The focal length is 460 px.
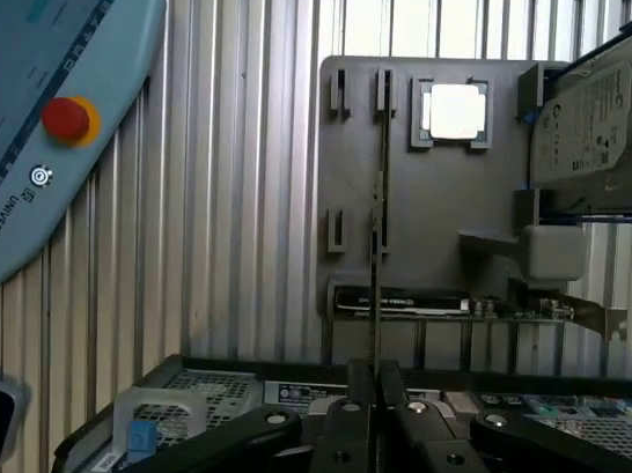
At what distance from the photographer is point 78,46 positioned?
0.350 m

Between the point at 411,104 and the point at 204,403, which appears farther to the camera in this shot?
the point at 411,104

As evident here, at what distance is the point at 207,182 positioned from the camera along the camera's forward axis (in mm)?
384

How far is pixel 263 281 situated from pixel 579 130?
26.0 cm

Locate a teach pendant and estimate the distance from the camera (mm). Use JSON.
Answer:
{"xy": [35, 97], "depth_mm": 352}

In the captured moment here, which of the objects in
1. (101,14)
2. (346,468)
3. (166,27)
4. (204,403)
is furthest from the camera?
(166,27)

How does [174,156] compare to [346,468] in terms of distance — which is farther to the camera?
[174,156]

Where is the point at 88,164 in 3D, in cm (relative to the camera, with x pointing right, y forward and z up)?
(-17.4, 35.5, 5.5)

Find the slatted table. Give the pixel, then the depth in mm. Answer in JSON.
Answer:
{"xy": [243, 191], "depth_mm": 383}

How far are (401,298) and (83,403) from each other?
28.8 cm

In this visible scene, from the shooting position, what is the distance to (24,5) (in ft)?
1.150

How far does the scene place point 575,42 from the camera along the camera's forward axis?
0.374 m

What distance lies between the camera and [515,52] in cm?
37.4

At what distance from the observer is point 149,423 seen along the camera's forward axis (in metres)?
0.227

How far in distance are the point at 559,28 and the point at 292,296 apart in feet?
1.044

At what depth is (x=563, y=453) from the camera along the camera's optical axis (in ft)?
0.274

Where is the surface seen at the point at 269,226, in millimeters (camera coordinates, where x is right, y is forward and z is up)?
(-39, 383, 9)

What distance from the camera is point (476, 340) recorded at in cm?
38.2

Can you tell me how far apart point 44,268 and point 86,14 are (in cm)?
20.7

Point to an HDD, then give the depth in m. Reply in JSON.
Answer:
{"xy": [602, 119], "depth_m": 0.267}

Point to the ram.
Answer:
[374,249]
